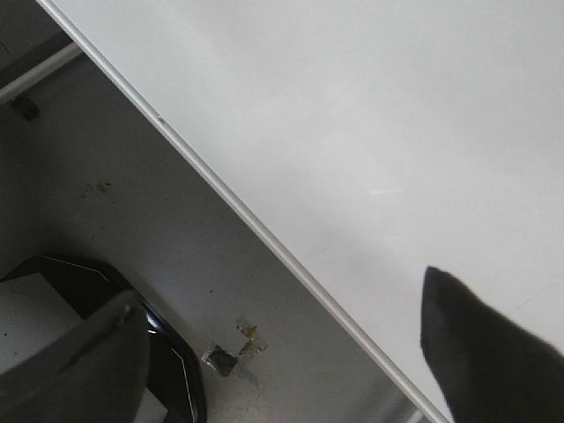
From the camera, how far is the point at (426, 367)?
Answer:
I'd estimate 15.4 inches.
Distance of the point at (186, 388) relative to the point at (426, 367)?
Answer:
Around 25.8 inches.
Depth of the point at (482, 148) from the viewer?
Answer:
Approximately 11.4 inches.
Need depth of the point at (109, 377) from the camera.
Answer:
The camera is 3.6 inches from the point at (109, 377).
